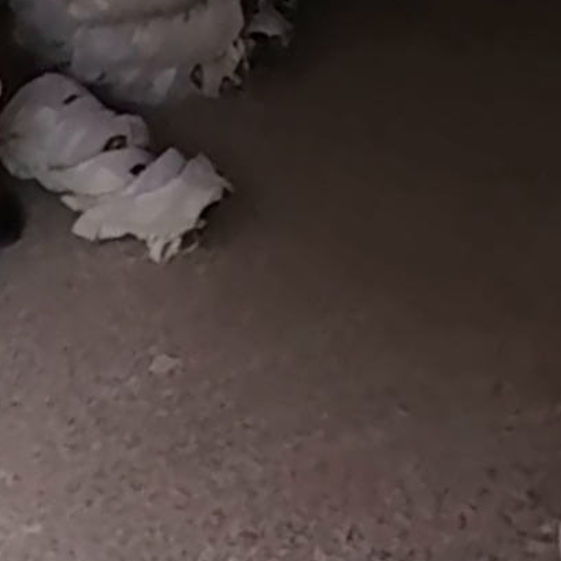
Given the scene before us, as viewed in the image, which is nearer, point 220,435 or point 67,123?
point 220,435

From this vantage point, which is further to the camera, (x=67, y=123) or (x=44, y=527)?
(x=67, y=123)

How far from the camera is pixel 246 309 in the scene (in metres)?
1.46

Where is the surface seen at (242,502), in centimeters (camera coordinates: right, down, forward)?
(-4.1, 23.6, 113.7)

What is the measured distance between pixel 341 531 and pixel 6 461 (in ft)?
1.28

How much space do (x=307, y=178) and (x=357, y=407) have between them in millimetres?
934

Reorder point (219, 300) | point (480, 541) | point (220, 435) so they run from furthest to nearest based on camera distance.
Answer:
point (219, 300)
point (220, 435)
point (480, 541)

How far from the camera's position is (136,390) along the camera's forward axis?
1287 millimetres

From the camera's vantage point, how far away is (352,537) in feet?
3.61

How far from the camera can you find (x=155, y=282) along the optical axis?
145.5 cm

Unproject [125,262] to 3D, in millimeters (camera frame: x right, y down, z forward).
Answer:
(-226, -27, 1512)

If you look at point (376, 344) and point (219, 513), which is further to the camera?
point (376, 344)

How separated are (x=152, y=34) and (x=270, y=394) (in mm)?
740

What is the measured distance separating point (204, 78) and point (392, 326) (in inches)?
23.67

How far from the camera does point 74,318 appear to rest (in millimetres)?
1411

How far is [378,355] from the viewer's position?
127.5 centimetres

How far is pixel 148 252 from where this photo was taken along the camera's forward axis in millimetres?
1510

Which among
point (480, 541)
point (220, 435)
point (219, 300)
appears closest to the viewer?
point (480, 541)

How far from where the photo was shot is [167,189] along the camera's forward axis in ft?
4.87

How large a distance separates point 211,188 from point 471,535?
0.61 m

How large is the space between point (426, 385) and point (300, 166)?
0.94 m

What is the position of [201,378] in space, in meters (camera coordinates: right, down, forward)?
(-0.100, 0.123, 1.333)

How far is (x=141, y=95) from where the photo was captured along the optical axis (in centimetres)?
182.7
